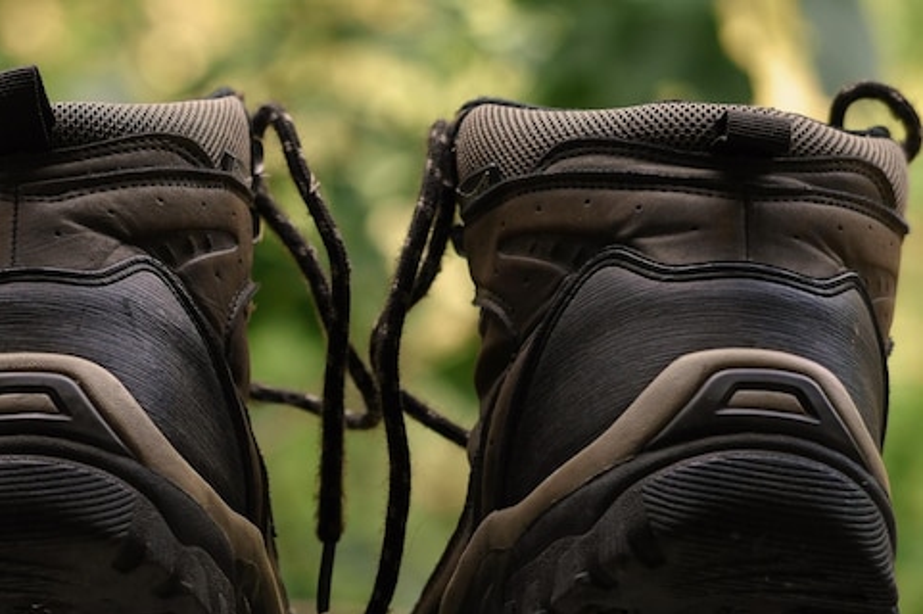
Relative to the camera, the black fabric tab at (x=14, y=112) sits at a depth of 0.50 meters.
